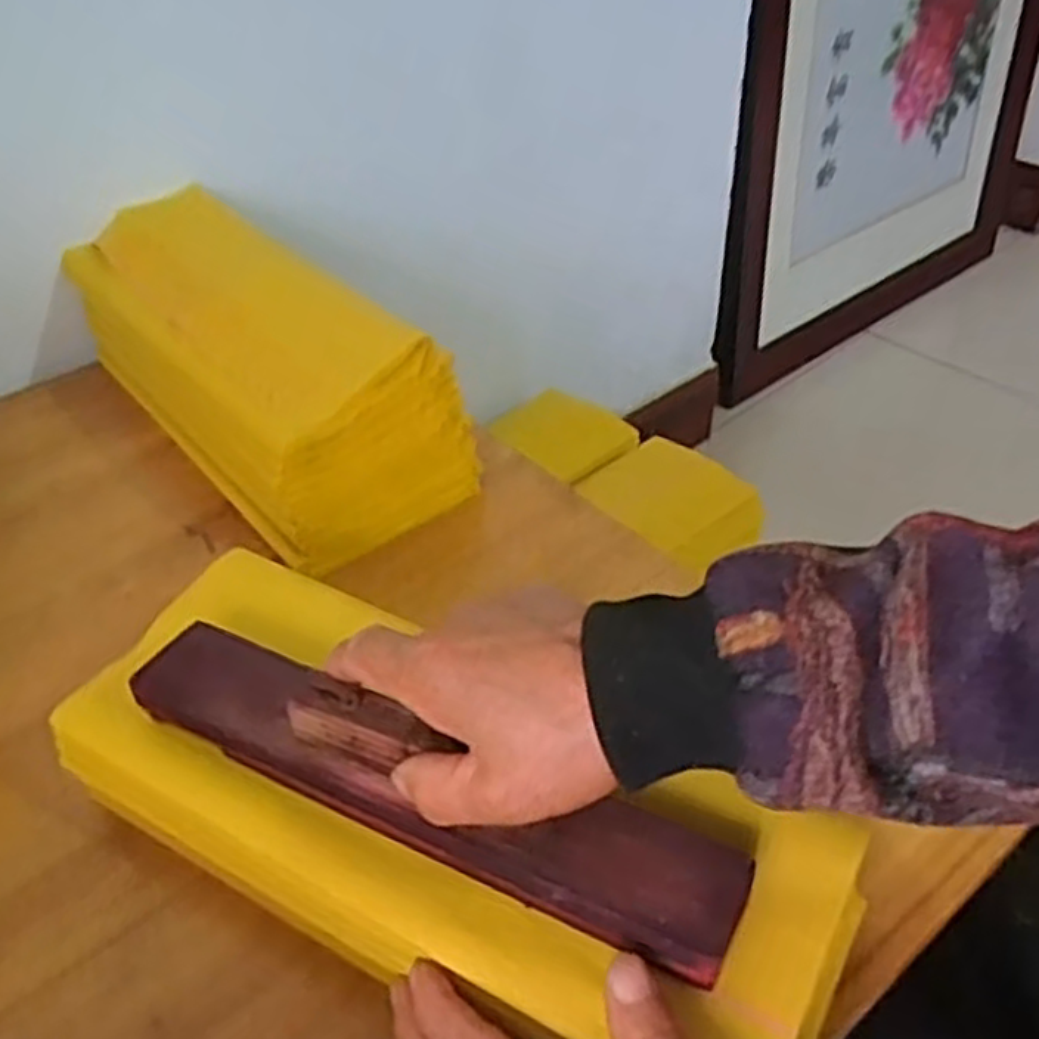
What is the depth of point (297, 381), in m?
0.60
